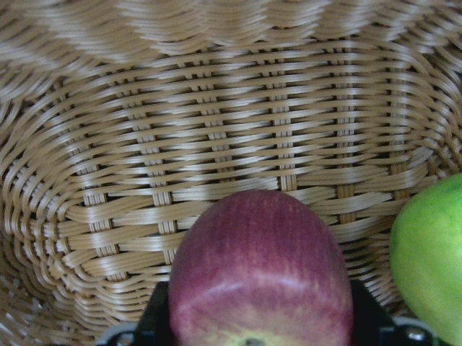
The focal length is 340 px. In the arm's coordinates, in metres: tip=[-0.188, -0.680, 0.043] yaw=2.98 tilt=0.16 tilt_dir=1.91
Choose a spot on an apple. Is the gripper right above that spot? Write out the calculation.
Apple: pixel (258, 277)
Spot straight below the gripper: (249, 263)
Error right in the picture ≈ -0.005 m (measured in the arm's xy plane; from this camera angle, the point appears right of the landing spot)
Error up in the picture ≈ 0.031 m (measured in the arm's xy plane; from this camera angle, the point appears below the landing spot)
Picture right, in the arm's axes = (cos(yaw), sin(yaw)) = (cos(2.98), sin(2.98)) = (-0.987, 0.161)
Picture up, in the arm's axes = (-sin(yaw), cos(yaw)) = (-0.161, -0.987)
Move = error right × picture right + error up × picture up = -0.005 × (-0.987, 0.161) + 0.031 × (-0.161, -0.987) = (0.000, -0.031) m
New position = tip + move = (-0.188, -0.680) + (0.000, -0.031) = (-0.188, -0.711) m
Distance to move = √(0.000² + (-0.031)²) = 0.031 m
Lined up (within 0.02 m)? 0.031 ≥ 0.02, so no
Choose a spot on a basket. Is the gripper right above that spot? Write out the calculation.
Basket: pixel (146, 109)
Spot straight below the gripper: (249, 263)
Error right in the picture ≈ -0.049 m
Error up in the picture ≈ 0.086 m
Picture right, in the arm's axes = (cos(yaw), sin(yaw)) = (cos(2.98), sin(2.98)) = (-0.987, 0.161)
Picture up, in the arm's axes = (-sin(yaw), cos(yaw)) = (-0.161, -0.987)
Move = error right × picture right + error up × picture up = -0.049 × (-0.987, 0.161) + 0.086 × (-0.161, -0.987) = (0.035, -0.093) m
New position = tip + move = (-0.188, -0.680) + (0.035, -0.093) = (-0.153, -0.773) m
Distance to move = √(0.035² + (-0.093)²) = 0.099 m
Lined up (within 0.02 m)? 0.099 ≥ 0.02, so no
